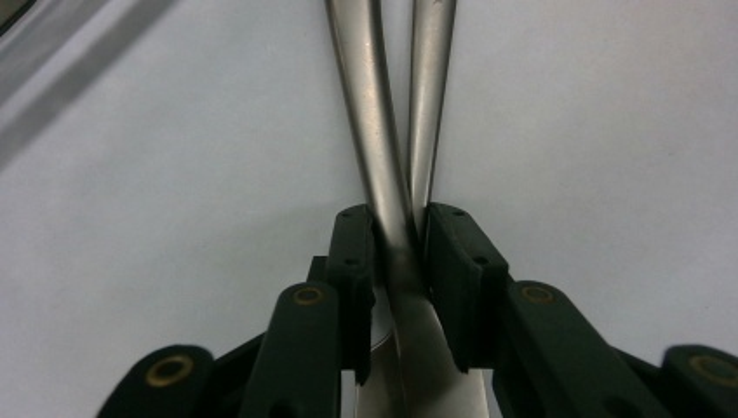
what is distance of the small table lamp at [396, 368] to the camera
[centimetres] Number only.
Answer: not in frame
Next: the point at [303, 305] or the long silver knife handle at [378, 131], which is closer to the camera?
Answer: point at [303, 305]
